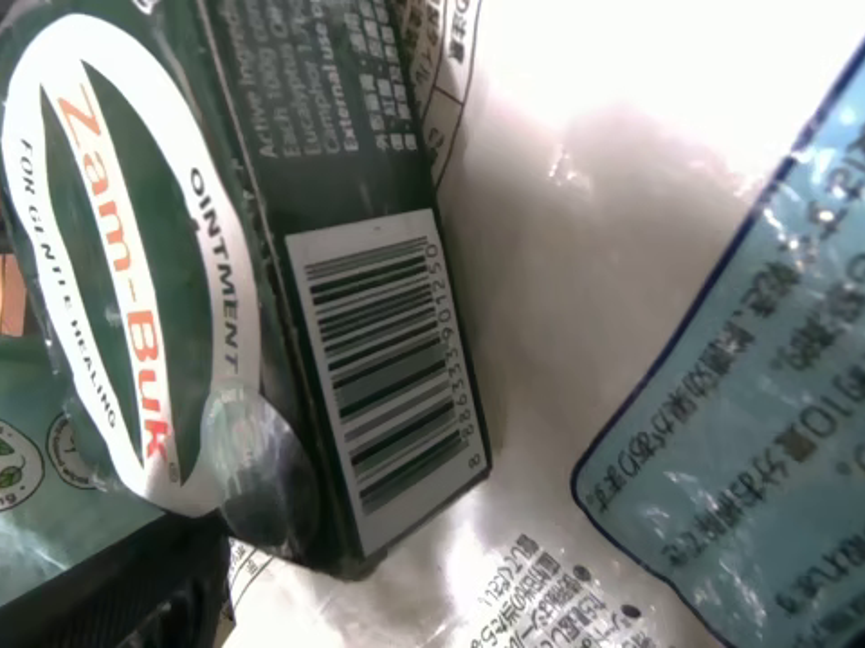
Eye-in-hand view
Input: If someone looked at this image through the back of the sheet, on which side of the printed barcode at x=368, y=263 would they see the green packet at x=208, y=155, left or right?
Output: Right
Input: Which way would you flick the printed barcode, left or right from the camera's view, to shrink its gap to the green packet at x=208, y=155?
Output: Left
